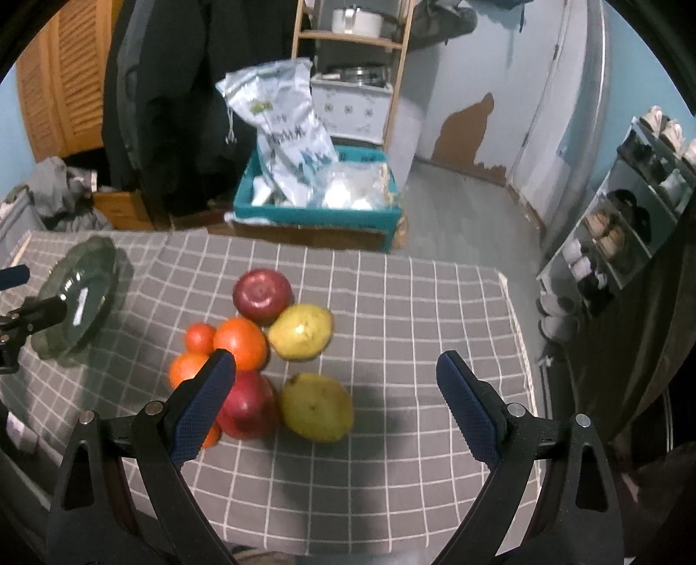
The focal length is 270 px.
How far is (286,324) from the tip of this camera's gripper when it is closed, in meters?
0.170

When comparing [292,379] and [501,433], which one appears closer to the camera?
[501,433]

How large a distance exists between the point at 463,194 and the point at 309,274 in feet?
4.292

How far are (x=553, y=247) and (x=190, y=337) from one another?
151.2 centimetres

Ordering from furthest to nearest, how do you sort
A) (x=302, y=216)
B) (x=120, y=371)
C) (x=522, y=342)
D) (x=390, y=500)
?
1. (x=302, y=216)
2. (x=522, y=342)
3. (x=120, y=371)
4. (x=390, y=500)

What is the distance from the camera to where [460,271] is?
0.403m

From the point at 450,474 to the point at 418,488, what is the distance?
0.142ft

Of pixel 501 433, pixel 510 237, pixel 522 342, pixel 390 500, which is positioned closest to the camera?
pixel 501 433

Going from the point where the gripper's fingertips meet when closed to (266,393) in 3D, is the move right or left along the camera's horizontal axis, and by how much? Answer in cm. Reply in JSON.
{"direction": "left", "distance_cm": 6.8}

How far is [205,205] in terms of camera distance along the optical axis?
858 millimetres

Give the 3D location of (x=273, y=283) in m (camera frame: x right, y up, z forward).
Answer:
(-0.074, -0.002, 0.310)

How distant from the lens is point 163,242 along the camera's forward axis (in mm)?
373

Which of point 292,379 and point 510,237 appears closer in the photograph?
point 292,379

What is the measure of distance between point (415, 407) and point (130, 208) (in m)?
1.062

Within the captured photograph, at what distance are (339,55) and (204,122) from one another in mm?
544

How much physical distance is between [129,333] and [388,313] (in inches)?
14.30

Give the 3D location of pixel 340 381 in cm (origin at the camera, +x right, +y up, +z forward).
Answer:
(0.5, -12.1, 30.9)

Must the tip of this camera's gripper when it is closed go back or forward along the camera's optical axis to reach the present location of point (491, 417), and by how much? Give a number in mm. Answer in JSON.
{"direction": "back", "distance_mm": 64}

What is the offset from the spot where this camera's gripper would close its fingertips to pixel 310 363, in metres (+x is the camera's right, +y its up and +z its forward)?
(-0.033, -0.065, 0.191)

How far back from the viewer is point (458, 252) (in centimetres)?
102.4

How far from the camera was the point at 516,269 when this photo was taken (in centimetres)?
100.6

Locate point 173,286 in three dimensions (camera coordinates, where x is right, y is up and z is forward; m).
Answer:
(-0.240, -0.007, 0.343)

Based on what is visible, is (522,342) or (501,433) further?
(522,342)

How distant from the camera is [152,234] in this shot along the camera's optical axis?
0.390 meters

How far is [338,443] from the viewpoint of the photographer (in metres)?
0.258

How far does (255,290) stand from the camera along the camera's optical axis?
30.3 centimetres

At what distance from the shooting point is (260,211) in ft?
1.664
